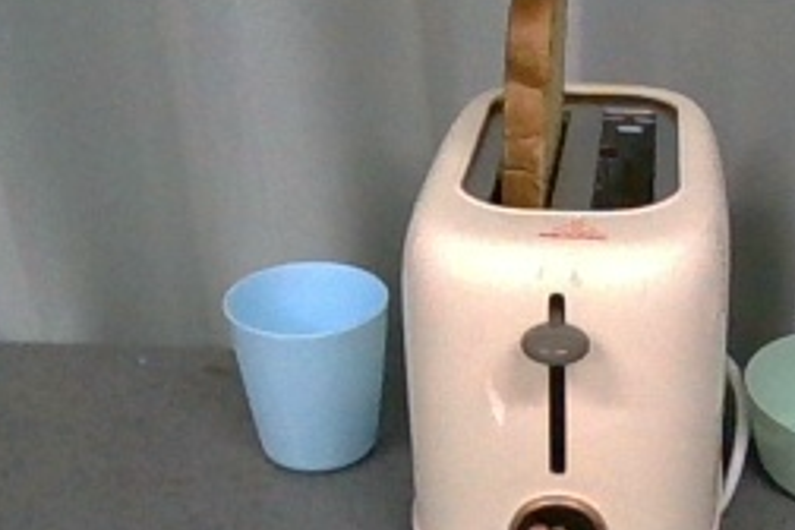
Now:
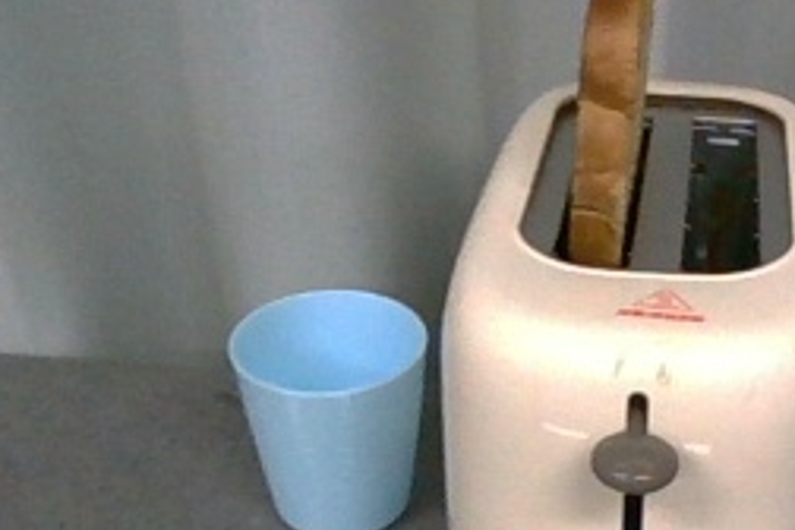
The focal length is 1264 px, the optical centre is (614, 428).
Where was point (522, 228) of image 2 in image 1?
[463, 185]
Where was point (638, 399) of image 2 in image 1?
[557, 298]
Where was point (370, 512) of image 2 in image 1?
[344, 446]
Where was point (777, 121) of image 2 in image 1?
[671, 108]
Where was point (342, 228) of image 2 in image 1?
[314, 211]
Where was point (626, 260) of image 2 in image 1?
[547, 205]
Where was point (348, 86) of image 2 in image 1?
[317, 94]
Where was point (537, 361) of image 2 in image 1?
[478, 273]
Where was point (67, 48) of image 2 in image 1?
[76, 70]
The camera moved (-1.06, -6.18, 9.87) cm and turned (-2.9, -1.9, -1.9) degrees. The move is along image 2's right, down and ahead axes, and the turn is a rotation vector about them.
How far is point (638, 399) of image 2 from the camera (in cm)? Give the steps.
Same point in image 1: (557, 298)
Lens distortion: small
Without the rotation = (557, 298) rotated by (2.9, 1.9, 1.9) degrees = (604, 232)
Parallax in y = 232 - 399 = -167 px
Pixels from centre = 232 - 428 = -196 px
Depth = (focal length * move down - pixels from centre * move ahead) / parallax = (1264 * (-6.18) - (-196) * 9.87) / (-167) = (-7811.52 - (-1934.52)) / (-167) = -5877 / (-167) = 35.2 cm
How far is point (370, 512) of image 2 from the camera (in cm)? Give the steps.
Same point in image 1: (344, 446)
Lens distortion: small
Without the rotation = (344, 446) rotated by (2.9, 1.9, 1.9) degrees = (388, 374)
Parallax in y = 374 - 512 = -138 px
Pixels from centre = 374 - 428 = -54 px
Depth = (focal length * move down - pixels from centre * move ahead) / parallax = (1264 * (-6.18) - (-54) * 9.87) / (-138) = (-7811.52 - (-532.98)) / (-138) = -7278.54 / (-138) = 52.7 cm
